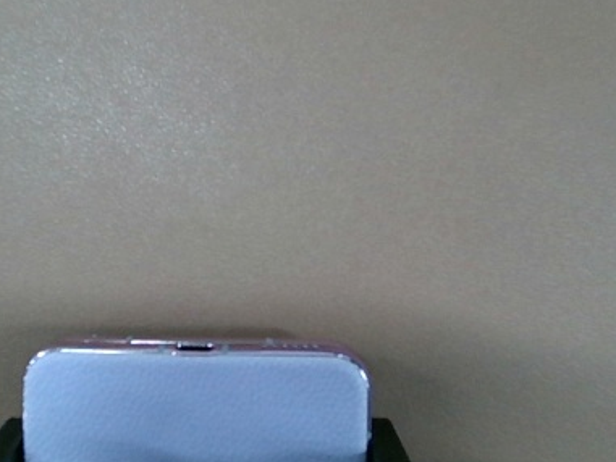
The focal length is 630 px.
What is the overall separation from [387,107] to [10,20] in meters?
0.096

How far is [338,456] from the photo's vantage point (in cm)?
13.1

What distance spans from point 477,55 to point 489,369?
79 mm

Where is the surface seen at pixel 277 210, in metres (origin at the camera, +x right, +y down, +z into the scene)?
(-0.008, -0.005, 0.155)

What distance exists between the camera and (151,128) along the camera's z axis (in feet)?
0.493

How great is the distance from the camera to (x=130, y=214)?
0.150m

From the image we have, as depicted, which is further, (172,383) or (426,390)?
(426,390)

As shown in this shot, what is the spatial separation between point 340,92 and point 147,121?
4.8 cm

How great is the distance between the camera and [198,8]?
151mm

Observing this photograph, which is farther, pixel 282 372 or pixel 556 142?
pixel 556 142

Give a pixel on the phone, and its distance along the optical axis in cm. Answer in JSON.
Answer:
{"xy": [196, 446], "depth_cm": 12.8}

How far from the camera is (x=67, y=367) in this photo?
0.409 ft

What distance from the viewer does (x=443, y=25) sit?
16.0 centimetres

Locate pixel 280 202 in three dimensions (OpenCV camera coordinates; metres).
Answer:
(-0.007, -0.007, 0.155)

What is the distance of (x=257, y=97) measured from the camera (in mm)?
154

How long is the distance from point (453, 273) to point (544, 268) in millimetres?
23

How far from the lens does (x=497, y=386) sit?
164mm
